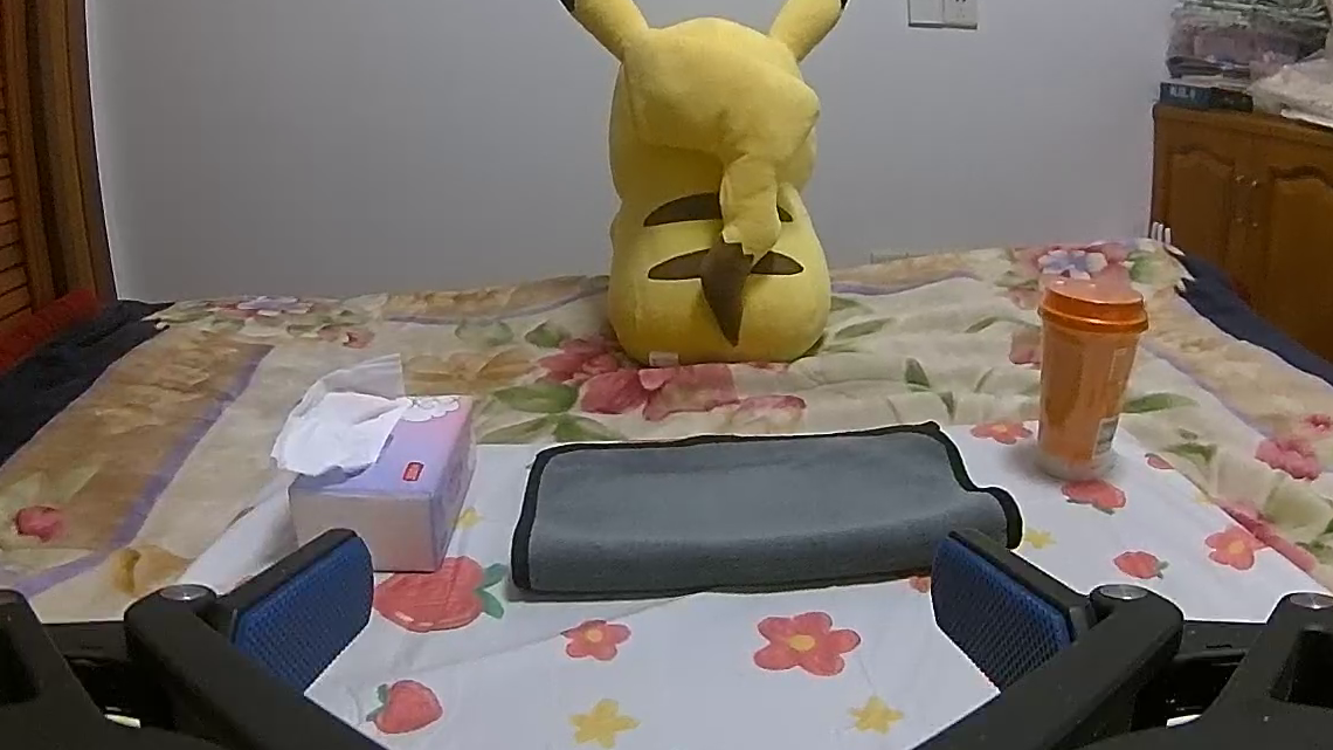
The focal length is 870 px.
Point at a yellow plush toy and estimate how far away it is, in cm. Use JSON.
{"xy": [716, 183], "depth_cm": 84.3}
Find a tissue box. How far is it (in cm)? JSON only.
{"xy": [388, 481], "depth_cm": 47.7}
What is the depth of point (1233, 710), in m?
0.062
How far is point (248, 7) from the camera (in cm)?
164.2
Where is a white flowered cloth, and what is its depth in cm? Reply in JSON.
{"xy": [722, 686], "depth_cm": 38.8}
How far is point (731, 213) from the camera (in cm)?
81.2
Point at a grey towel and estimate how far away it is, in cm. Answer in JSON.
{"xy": [745, 510], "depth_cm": 52.6}
